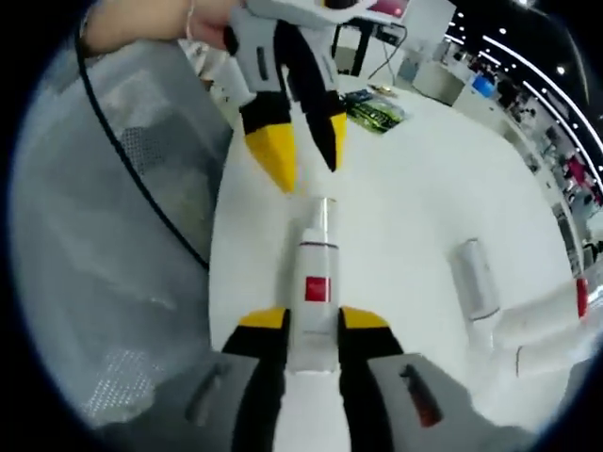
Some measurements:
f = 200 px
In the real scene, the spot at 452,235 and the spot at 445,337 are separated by eleven centimetres, point to point.
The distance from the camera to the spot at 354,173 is twenty centimetres.
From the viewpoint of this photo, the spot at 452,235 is eighteen centimetres away.
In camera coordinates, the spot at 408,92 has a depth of forty-one centimetres.
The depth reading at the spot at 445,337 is thirteen centimetres.
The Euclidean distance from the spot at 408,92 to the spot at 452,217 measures forty-two centimetres.
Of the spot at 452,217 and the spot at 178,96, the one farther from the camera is the spot at 452,217.
